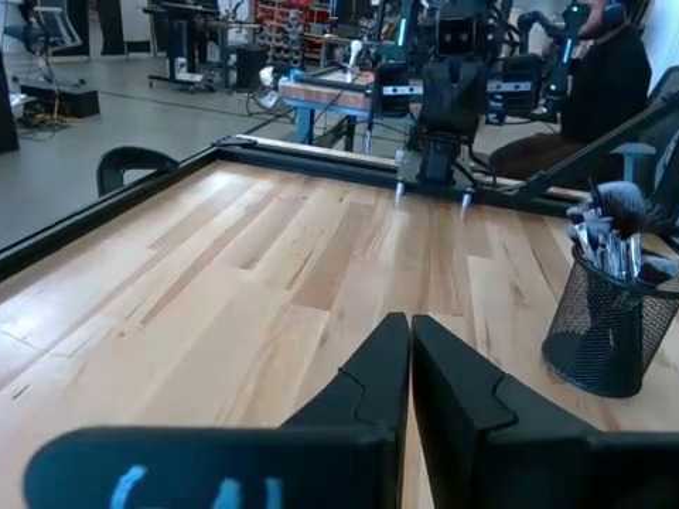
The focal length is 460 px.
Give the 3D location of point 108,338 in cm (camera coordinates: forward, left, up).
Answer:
(35.3, 17.2, -6.3)

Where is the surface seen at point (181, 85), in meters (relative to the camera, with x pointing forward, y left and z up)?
(5.341, 1.773, 1.911)

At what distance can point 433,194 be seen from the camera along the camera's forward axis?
72.9 centimetres

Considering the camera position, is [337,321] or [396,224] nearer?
[337,321]

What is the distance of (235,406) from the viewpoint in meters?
0.304

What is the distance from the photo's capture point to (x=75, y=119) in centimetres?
424.0

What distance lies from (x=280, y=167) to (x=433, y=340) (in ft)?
2.347

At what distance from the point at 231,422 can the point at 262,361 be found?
6.1 centimetres

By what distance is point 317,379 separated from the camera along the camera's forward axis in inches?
13.14

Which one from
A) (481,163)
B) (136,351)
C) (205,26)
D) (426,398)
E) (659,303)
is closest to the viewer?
(426,398)

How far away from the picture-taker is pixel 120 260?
0.459 metres

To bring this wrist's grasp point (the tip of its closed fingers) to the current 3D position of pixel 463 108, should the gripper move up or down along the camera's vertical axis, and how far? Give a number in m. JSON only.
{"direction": "up", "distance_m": 0.184}

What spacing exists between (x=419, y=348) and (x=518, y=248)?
1.787 feet

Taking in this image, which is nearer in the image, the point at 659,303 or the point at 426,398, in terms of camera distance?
the point at 426,398

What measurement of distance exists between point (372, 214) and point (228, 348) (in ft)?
1.105

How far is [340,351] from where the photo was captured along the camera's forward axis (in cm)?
36.4

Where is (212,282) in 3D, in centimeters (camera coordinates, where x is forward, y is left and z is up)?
(44.0, 11.8, -2.6)

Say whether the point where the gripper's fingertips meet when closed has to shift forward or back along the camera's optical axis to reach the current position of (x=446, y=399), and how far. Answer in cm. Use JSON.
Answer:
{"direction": "back", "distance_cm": 3.4}

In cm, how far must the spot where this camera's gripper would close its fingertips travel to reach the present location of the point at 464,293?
37.4

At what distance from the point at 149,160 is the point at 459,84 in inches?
16.53

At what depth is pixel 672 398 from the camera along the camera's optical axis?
1.133 ft

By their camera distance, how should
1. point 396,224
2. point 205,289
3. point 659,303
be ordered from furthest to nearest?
point 396,224
point 205,289
point 659,303

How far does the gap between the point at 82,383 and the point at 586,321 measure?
0.362m

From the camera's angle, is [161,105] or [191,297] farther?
[161,105]

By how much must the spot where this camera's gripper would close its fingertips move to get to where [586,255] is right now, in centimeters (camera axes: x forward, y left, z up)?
(22.4, -16.8, 2.0)

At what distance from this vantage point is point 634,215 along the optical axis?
1.086ft

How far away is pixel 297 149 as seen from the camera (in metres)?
0.867
